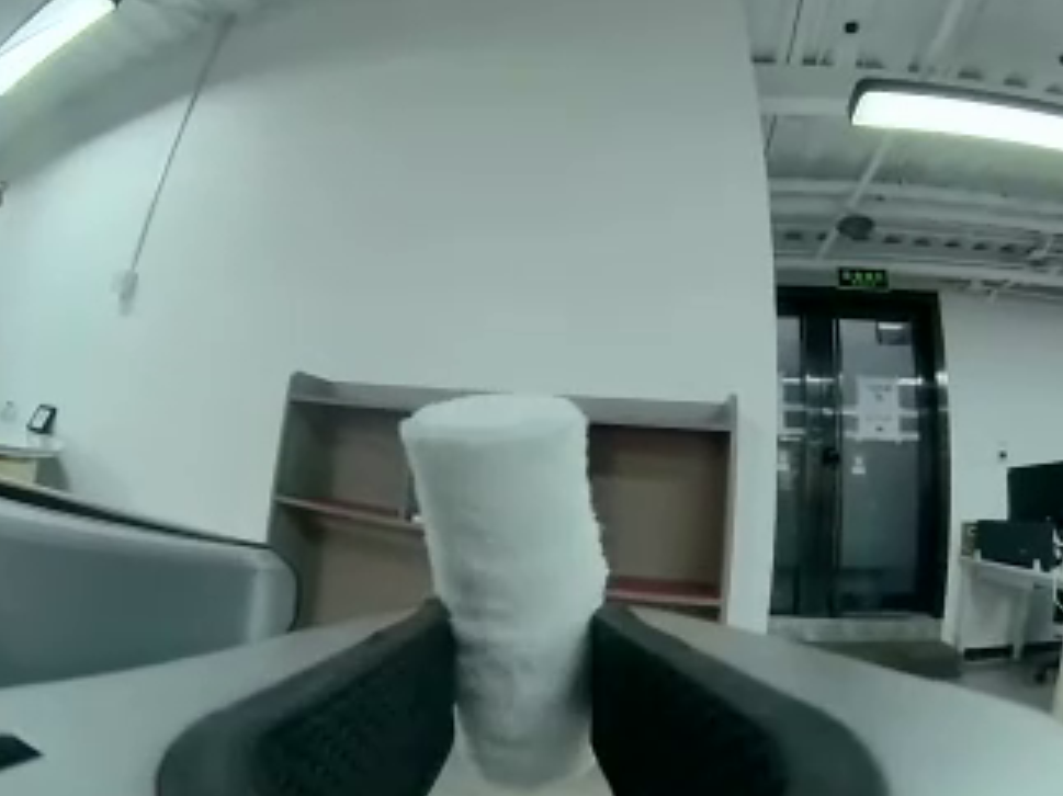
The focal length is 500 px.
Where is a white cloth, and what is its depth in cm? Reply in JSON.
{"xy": [495, 462], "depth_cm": 9.3}
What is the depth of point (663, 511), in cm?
87.0
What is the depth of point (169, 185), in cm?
151.2
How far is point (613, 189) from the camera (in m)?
1.052
